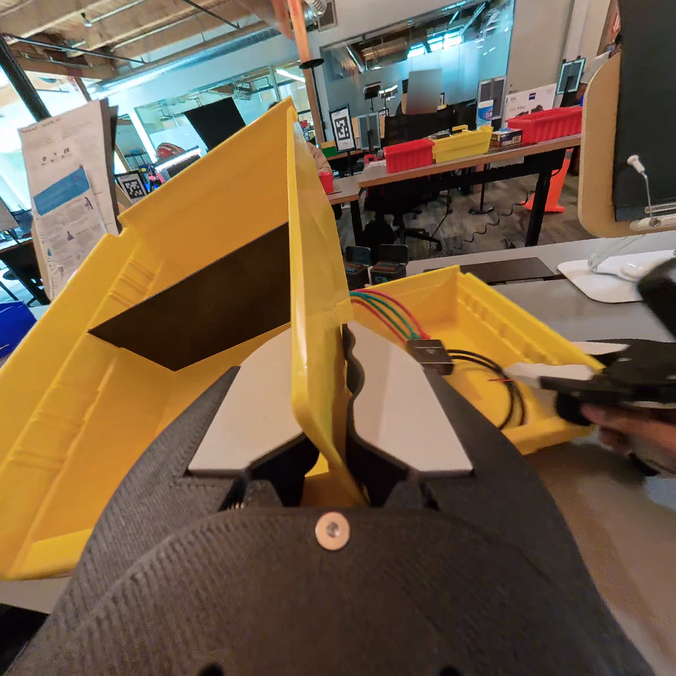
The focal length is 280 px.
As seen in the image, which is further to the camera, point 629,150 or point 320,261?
point 629,150

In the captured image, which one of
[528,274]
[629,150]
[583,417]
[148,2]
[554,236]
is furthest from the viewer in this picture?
[148,2]

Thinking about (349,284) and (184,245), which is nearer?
(184,245)

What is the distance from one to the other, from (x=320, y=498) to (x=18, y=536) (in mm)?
169

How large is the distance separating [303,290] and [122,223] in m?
0.303

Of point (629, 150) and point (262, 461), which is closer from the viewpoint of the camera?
point (262, 461)

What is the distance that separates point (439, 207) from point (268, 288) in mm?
3939

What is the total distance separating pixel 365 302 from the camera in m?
0.482

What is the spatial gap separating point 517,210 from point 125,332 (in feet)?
11.993

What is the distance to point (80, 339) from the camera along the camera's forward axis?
0.212 metres

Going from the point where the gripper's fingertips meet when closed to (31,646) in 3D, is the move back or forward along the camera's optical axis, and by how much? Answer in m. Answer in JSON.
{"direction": "back", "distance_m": 0.102}

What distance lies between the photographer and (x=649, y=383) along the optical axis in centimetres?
21.7

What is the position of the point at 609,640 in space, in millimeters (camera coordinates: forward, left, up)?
(41, -40, -44)

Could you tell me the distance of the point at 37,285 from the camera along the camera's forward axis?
3.026 meters

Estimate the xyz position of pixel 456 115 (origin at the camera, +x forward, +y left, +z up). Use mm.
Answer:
(2358, -985, 1848)

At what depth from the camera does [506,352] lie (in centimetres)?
38.7

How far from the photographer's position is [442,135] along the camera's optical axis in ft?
6.062

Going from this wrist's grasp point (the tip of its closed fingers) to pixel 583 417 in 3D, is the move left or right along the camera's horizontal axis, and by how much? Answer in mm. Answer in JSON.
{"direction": "right", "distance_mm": 239}

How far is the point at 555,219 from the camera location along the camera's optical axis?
2.582 meters

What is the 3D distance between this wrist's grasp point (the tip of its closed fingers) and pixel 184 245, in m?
0.254

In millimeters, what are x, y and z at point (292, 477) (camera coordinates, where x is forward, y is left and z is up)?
(72, 12, -35)

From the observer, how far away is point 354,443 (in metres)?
0.071

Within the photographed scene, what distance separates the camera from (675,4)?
1.170 ft

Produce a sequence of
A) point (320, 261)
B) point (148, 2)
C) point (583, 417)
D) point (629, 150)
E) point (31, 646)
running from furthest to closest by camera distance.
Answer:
point (148, 2), point (629, 150), point (583, 417), point (320, 261), point (31, 646)

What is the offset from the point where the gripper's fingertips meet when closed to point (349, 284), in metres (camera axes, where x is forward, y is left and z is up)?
(0.541, -0.028, 0.120)

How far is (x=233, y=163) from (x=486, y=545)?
31.8cm

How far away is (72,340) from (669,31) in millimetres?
745
